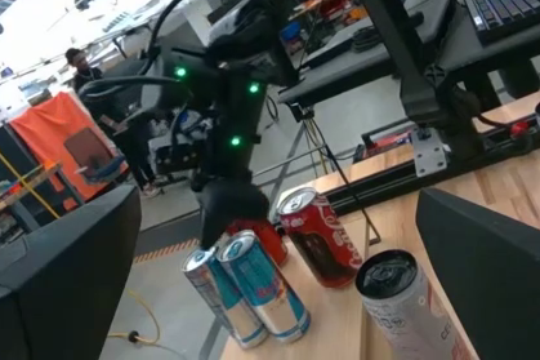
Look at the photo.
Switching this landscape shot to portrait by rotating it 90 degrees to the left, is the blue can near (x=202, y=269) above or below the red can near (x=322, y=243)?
below
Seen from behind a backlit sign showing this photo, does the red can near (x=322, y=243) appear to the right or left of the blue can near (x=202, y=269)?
left
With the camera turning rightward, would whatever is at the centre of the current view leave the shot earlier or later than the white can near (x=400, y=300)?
earlier
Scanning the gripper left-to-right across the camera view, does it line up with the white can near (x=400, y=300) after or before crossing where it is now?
after
